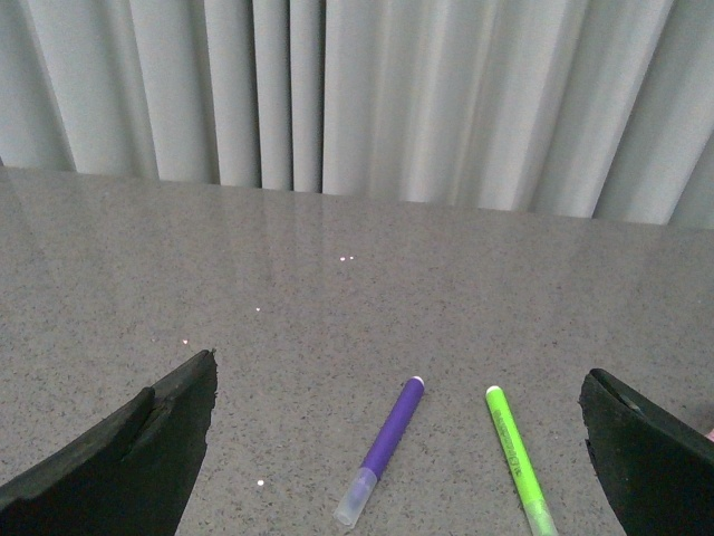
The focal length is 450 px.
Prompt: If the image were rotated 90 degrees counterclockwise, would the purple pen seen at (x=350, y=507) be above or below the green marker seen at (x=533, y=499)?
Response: Below.

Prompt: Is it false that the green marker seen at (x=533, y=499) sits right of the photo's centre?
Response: No.

